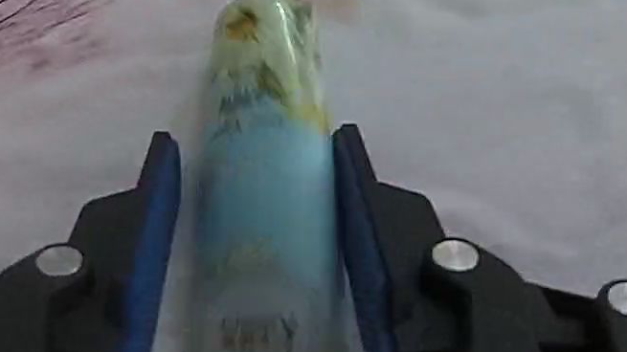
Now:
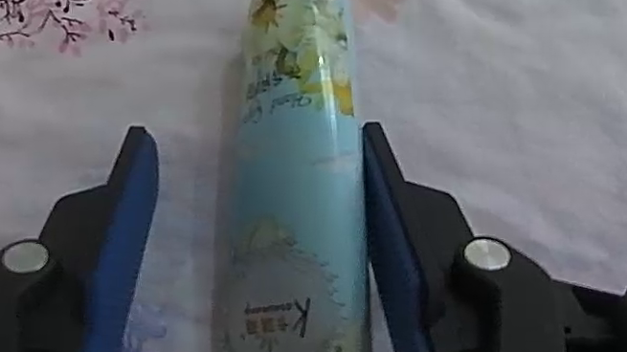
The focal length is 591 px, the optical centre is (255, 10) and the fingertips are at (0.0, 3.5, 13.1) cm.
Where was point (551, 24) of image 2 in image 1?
[521, 16]
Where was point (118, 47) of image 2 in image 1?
[84, 71]
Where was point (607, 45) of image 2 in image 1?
[580, 33]
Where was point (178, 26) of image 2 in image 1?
[140, 46]
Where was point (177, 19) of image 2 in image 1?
[140, 40]
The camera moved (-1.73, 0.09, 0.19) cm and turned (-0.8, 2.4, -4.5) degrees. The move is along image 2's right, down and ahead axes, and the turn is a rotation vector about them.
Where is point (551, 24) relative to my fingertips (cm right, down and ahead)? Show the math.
Match in image 1: (521, 16)
Lens distortion: too large to triangulate
Estimated depth ≈ 14.7 cm
Right of the camera ≈ 8.1 cm
Down from the camera ≈ 0.4 cm
Offset = (right, down, depth) - fingertips = (8.1, 0.4, 14.7) - (0.0, 3.5, 13.1) = (8.1, -3.1, 1.6) cm
Is that point where the fingertips would close? no
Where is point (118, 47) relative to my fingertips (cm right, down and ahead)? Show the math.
Match in image 1: (84, 71)
Lens distortion: small
Without the rotation = (84, 71) rotated by (0.8, -2.4, 4.5) degrees = (53, 49)
Parallax in x = 53 - 118 = -65 px
Pixels from centre = 53 - 255 = -202 px
Depth = (focal length · move right - pixels from centre · move ahead) / parallax = (591 · (-1.73) - (-202) · 0.19) / (-65) = (-1022.43 - (-38.38)) / (-65) = -984.05 / (-65) = 15.1 cm
Right of the camera = (x - centre x) · depth / focal length = (118 - 255) · 15.1 / 591 = -3.5 cm
Down from the camera = (y - centre y) · depth / focal length = (47 - 10) · 15.1 / 591 = 0.9 cm
Offset = (right, down, depth) - fingertips = (-3.5, 0.9, 15.1) - (0.0, 3.5, 13.1) = (-3.5, -2.6, 2.0) cm
Is that point where the fingertips would close? no
